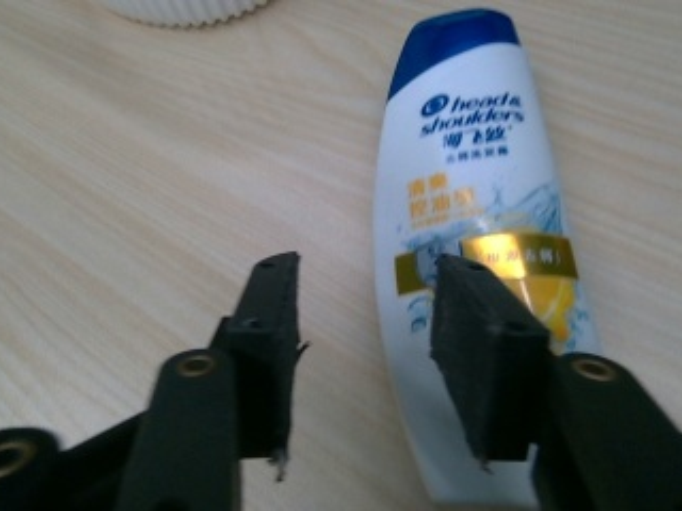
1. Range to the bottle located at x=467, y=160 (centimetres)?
About 14.4 cm.
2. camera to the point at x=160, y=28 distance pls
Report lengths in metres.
The camera is 0.240 m from the point at x=160, y=28.
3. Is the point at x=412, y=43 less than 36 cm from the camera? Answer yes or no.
yes
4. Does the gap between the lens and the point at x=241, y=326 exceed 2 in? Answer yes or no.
yes
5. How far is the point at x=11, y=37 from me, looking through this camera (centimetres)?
It's roughly 24.9 cm from the lens.
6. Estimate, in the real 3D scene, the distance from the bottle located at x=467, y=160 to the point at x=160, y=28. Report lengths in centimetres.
approx 18.8 cm
